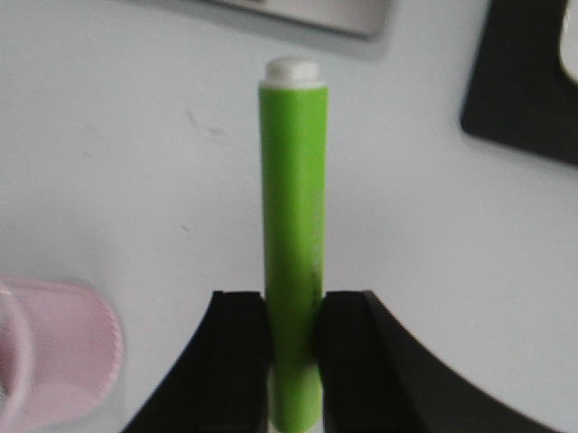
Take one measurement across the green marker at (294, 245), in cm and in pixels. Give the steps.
Actual size ≈ 1.3 cm
Opposite edges: (265, 245), (322, 245)
Size in the image = 322 - 265 = 57 px
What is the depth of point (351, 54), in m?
0.299
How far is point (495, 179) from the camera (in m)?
0.272
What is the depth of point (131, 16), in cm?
31.9
